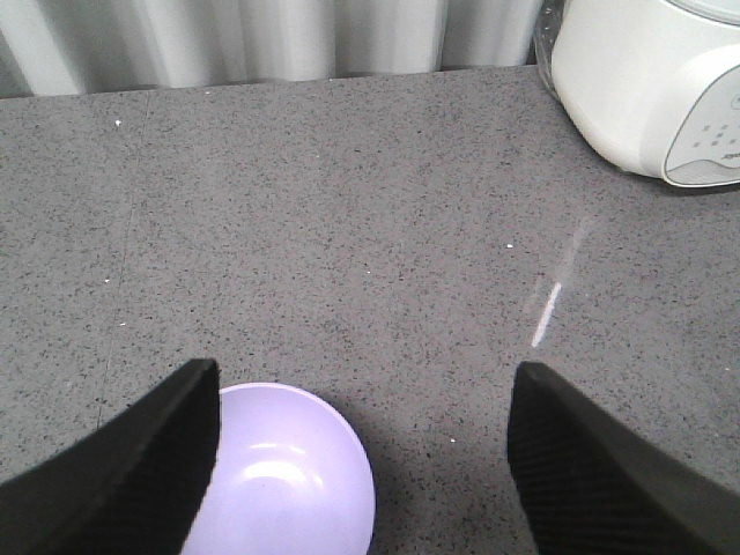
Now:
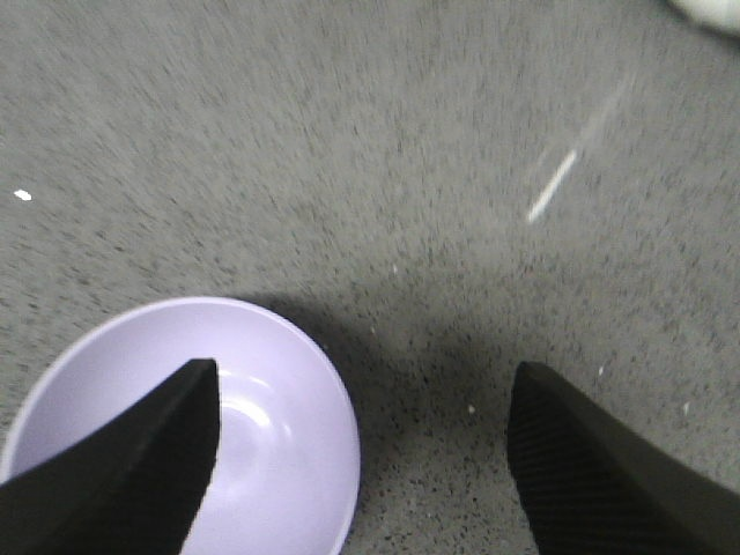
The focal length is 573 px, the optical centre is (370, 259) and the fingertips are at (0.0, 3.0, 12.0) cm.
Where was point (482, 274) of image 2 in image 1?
[469, 369]
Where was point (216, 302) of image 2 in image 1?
[267, 385]
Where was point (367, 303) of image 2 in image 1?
[379, 395]
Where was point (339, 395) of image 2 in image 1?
[357, 449]
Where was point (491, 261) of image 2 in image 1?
[476, 360]
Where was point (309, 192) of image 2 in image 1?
[333, 312]
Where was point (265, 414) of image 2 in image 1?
[302, 476]
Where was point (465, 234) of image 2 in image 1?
[454, 339]
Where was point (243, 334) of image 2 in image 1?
[286, 411]
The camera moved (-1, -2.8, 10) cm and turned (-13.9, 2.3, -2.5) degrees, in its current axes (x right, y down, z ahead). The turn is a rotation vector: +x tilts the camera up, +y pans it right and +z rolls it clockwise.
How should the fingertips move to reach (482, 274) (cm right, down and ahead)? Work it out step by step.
Match in image 1: (469, 369)
Lens distortion: small
Corrected for the turn = (469, 369) rotated by (13.9, -2.3, 2.5) degrees = (442, 232)
Disparity in y = 232 - 274 = -42 px
Pixels from centre = 232 - 259 = -27 px
Depth = (focal length * move down - pixels from centre * move ahead) / disparity = (573 * (-2.8) - (-27) * 10) / (-42) = (-1604.4 - (-270)) / (-42) = -1334.4 / (-42) = 31.8 cm
Right of the camera = (x - centre x) * depth / focal length = (482 - 370) * 31.8 / 573 = 6.2 cm
Down from the camera = (y - centre y) * depth / focal length = (274 - 259) * 31.8 / 573 = 0.8 cm
From the fingertips = (right, down, depth) - fingertips = (6.2, 0.8, 31.8) - (0.0, 3.0, 12.0) = (6.2, -2.2, 19.8) cm
Would closing now pinch that exact spot? no
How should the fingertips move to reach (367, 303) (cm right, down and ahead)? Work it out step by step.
Match in image 1: (379, 395)
Lens distortion: small
Corrected for the turn = (379, 395) rotated by (13.9, -2.3, 2.5) degrees = (353, 253)
Disparity in y = 253 - 303 = -50 px
Pixels from centre = 253 - 259 = -6 px
Depth = (focal length * move down - pixels from centre * move ahead) / disparity = (573 * (-2.8) - (-6) * 10) / (-50) = (-1604.4 - (-60)) / (-50) = -1544.4 / (-50) = 30.9 cm
Right of the camera = (x - centre x) * depth / focal length = (367 - 370) * 30.9 / 573 = -0.2 cm
Down from the camera = (y - centre y) * depth / focal length = (303 - 259) * 30.9 / 573 = 2.4 cm
From the fingertips = (right, down, depth) - fingertips = (-0.2, 2.4, 30.9) - (0.0, 3.0, 12.0) = (-0.2, -0.6, 18.9) cm
Would closing now pinch that exact spot? no
